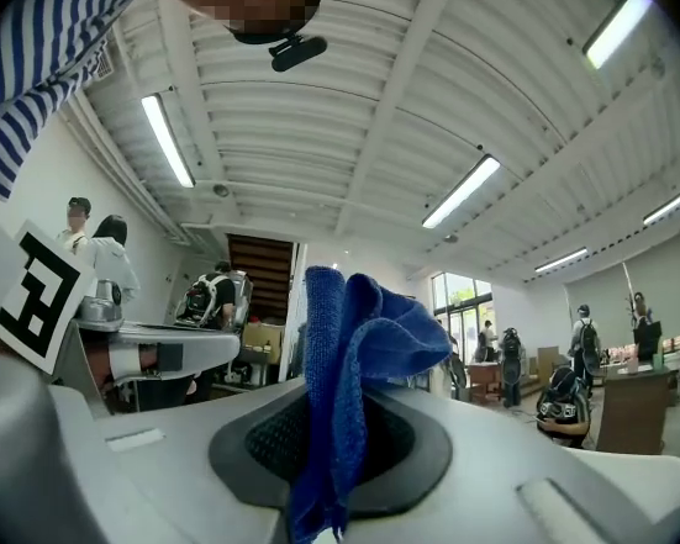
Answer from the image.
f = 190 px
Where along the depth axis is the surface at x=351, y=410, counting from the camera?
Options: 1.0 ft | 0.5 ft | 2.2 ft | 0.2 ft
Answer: 0.2 ft
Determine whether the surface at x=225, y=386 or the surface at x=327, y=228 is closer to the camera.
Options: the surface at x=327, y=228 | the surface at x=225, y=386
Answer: the surface at x=225, y=386
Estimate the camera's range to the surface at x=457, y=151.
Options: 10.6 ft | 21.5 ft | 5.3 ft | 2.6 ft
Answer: 5.3 ft
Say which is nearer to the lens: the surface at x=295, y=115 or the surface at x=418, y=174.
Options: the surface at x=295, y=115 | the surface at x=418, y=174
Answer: the surface at x=295, y=115
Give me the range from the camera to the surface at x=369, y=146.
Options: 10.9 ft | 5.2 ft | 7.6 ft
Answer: 5.2 ft
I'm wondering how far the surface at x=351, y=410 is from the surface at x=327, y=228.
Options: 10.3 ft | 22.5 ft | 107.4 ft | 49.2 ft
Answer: 10.3 ft
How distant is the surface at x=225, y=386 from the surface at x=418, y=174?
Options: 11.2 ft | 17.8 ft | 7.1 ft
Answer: 11.2 ft
